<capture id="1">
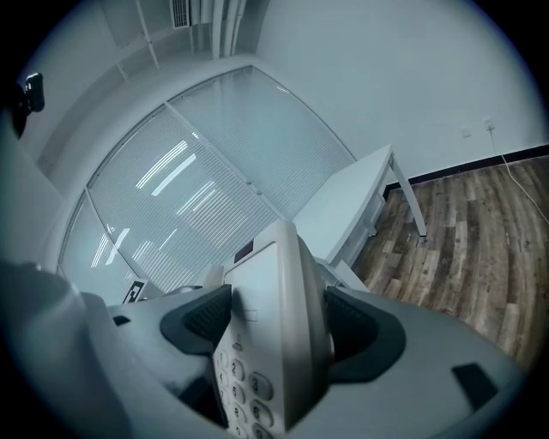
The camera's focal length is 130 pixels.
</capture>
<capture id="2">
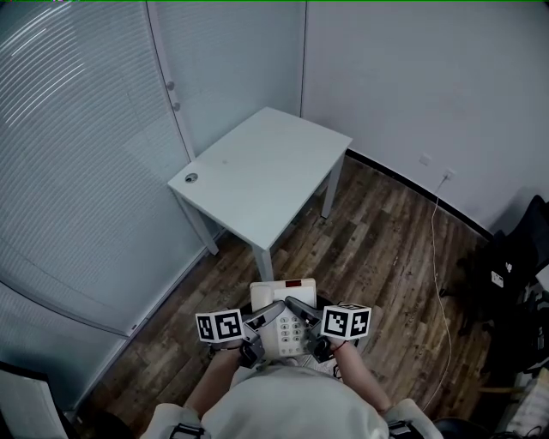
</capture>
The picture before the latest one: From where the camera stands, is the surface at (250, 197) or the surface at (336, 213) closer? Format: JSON {"result": "surface at (336, 213)"}
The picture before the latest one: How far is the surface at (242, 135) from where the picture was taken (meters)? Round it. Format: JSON {"result_m": 0.95}
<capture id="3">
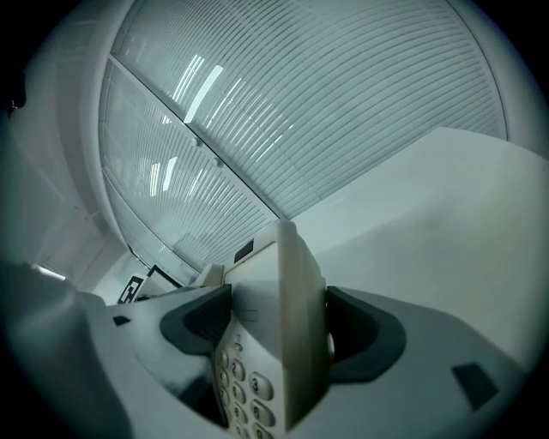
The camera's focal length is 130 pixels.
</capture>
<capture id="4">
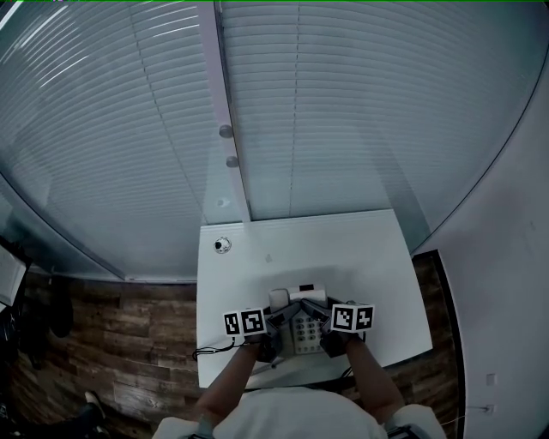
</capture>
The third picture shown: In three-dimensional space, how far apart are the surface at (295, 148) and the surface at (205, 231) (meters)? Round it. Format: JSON {"result_m": 0.65}
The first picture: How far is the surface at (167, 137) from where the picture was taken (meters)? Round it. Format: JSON {"result_m": 0.79}
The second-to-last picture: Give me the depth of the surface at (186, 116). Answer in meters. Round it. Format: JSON {"result_m": 0.34}
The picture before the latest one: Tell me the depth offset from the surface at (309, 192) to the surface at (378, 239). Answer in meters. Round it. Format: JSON {"result_m": -0.25}
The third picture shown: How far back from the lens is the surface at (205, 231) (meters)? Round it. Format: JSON {"result_m": 0.70}
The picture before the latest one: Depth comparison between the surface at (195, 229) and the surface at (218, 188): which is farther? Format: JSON {"result": "surface at (195, 229)"}
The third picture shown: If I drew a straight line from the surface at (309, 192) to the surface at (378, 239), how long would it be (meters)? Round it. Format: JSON {"result_m": 0.28}
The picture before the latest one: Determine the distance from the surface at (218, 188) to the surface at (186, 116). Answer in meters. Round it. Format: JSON {"result_m": 0.31}
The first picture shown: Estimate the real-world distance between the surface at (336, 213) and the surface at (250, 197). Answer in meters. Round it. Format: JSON {"result_m": 0.63}
